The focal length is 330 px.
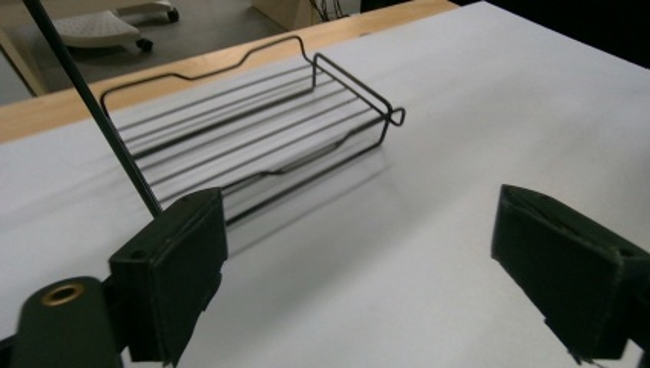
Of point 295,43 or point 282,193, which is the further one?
point 295,43

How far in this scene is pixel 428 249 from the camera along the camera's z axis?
0.794ft

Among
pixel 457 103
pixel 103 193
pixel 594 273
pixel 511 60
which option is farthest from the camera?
pixel 511 60

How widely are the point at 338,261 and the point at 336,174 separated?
3.27 inches

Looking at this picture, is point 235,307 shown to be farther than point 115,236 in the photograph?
No

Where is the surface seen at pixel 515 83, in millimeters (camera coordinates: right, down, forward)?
(237, -126, 412)

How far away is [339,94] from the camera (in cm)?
36.7

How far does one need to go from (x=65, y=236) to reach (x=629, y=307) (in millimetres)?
289

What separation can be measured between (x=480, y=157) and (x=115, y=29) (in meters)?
1.679

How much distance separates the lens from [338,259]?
231 mm

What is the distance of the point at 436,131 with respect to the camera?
0.335 m

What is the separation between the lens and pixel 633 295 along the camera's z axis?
61 mm

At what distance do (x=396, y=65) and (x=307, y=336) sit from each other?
344 millimetres

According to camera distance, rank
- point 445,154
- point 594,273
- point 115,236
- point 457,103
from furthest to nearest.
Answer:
point 457,103, point 445,154, point 115,236, point 594,273

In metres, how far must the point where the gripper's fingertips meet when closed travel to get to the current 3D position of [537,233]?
0.054

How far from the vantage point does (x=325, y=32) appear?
0.508 metres

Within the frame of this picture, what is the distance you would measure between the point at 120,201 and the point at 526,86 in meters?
0.454

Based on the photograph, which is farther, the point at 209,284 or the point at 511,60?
the point at 511,60

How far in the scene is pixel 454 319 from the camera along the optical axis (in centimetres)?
20.9

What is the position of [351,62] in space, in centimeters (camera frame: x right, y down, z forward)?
(3.3, -15.3, 41.6)

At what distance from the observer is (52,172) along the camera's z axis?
265 mm

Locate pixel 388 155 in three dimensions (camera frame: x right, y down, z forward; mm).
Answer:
(58, -26, 306)

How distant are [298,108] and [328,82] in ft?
0.204

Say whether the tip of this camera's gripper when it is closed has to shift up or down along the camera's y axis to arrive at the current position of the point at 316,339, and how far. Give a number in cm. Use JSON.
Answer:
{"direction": "down", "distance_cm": 8.4}

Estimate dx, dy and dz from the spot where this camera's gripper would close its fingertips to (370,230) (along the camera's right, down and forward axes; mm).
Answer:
(24, 27, 136)

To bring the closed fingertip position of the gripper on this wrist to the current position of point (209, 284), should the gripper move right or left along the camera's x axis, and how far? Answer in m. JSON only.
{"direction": "left", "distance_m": 0.038}

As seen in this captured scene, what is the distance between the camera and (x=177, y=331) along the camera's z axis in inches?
2.68
